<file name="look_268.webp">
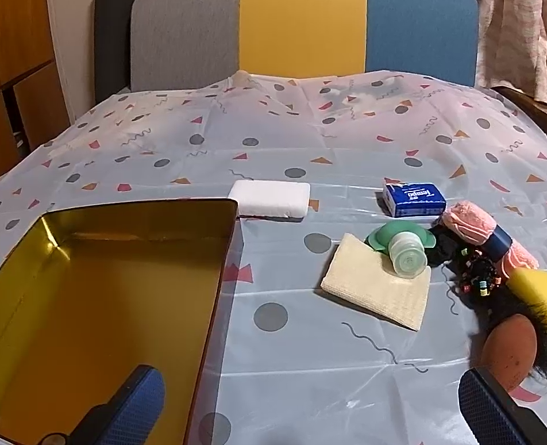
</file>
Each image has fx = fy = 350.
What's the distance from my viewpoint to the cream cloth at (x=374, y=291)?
31.9 cm.
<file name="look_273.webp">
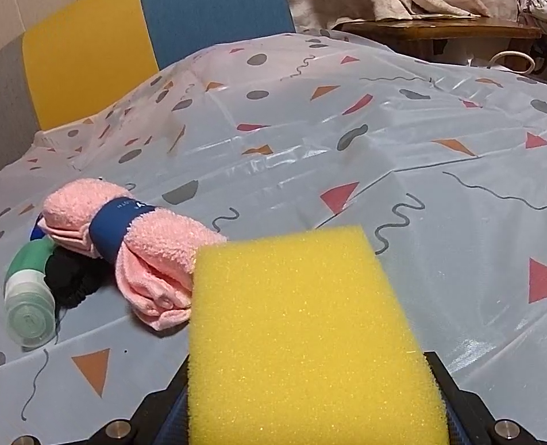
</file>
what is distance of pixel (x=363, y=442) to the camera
7.0 cm.
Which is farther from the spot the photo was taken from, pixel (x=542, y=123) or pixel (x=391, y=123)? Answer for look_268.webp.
Pixel (x=542, y=123).
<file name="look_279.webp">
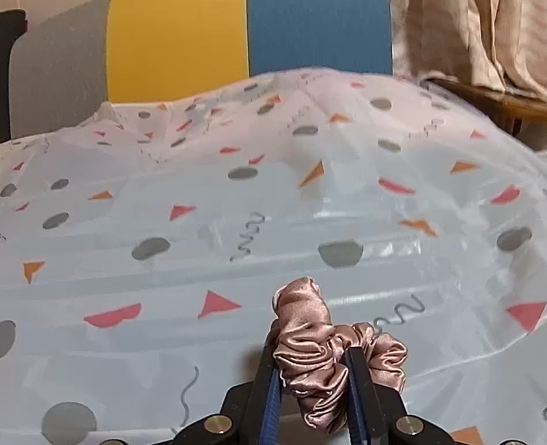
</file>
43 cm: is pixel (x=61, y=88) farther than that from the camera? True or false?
True.
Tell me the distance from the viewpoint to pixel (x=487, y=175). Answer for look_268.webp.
52.1 cm.
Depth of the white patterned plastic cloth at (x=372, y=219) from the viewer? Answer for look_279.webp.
27.0 cm.
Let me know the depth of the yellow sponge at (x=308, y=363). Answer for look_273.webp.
9.1 cm.
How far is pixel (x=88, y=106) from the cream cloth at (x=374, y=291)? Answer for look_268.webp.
158.2 cm.
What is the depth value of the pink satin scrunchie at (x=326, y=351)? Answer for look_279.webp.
10.1 cm.
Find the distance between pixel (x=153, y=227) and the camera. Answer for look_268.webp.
40.5 cm.
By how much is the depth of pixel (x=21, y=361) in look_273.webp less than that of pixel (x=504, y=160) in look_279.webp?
18.4 cm.
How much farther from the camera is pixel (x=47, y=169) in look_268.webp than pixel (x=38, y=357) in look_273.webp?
46.3 cm.
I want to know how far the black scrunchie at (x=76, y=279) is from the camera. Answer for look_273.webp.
18.9 cm.
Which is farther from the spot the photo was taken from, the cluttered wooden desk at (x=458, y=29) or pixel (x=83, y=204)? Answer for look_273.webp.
The cluttered wooden desk at (x=458, y=29).
